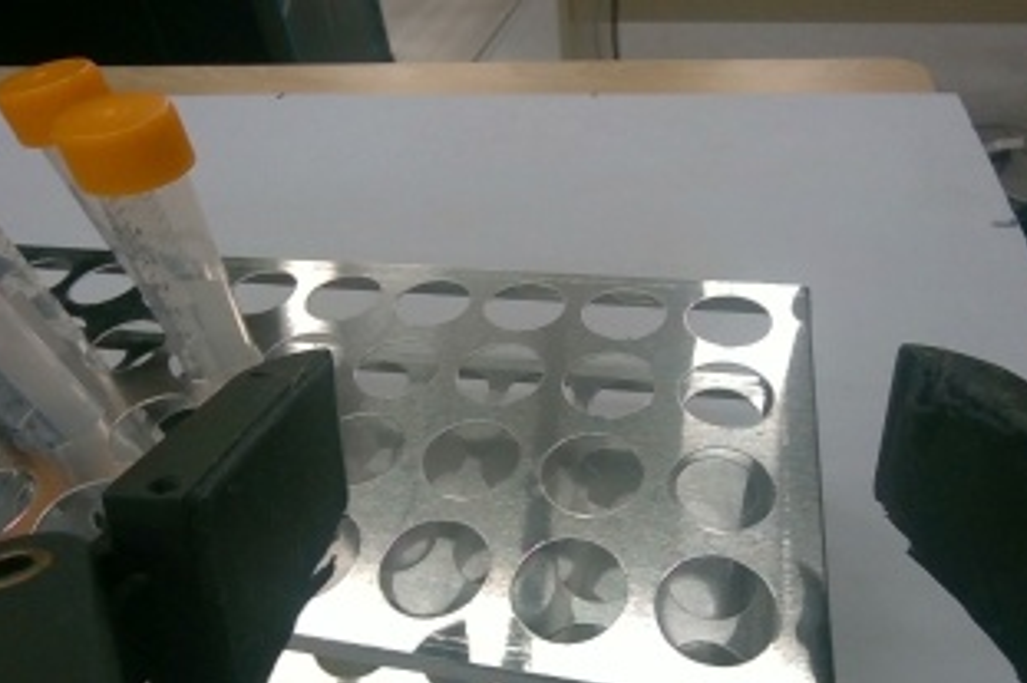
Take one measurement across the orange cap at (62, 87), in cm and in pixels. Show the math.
Real size ~ 2.0 cm
Edges: (12, 121), (94, 66)
Size in the image = sqrt((94 - 12)**2 + (121 - 66)**2) = 99 px
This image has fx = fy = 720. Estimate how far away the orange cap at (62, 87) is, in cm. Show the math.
Distance from the camera = focal length * real size / size in the image = 720 * 2.0 / 99 = 14.5 cm
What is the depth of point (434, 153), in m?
0.387
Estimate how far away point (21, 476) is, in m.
0.148
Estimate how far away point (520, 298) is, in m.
0.176
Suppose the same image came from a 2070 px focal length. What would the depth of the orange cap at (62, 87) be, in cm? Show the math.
Distance from the camera = focal length * real size / size in the image = 2070 * 2.0 / 99 = 41.8 cm
